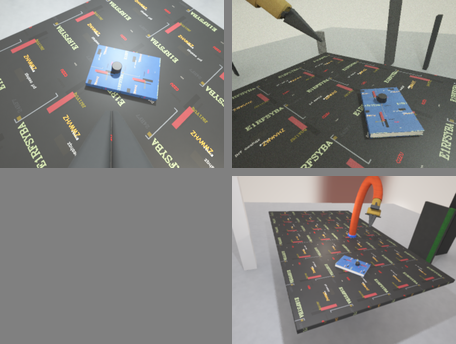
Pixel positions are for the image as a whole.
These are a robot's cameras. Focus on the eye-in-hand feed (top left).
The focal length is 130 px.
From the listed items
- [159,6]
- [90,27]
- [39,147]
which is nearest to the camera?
[39,147]

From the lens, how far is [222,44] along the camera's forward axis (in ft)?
1.690

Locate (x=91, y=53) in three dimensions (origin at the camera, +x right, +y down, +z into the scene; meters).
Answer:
(-0.074, -0.108, 0.460)

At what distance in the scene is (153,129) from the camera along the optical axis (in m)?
0.368

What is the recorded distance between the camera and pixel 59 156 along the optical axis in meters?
0.328

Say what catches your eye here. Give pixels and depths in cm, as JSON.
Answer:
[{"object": "book", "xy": [131, 74], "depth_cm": 41.3}, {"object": "cylinder", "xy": [116, 67], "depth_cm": 39.3}]

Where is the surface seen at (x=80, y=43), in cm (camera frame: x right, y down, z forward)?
(-11.7, -15.1, 47.6)

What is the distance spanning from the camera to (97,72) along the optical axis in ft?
1.342

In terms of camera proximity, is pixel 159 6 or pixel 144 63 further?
pixel 159 6

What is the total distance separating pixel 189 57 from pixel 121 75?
277mm

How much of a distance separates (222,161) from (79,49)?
21.52 inches

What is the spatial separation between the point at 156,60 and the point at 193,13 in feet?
1.148

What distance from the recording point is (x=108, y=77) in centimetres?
40.4

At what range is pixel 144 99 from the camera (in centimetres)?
40.2

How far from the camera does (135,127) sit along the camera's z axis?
36.7 centimetres

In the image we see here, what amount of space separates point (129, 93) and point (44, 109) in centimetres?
25.5

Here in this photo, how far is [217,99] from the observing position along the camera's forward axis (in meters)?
0.416

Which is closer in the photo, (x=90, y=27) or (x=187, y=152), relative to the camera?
(x=187, y=152)
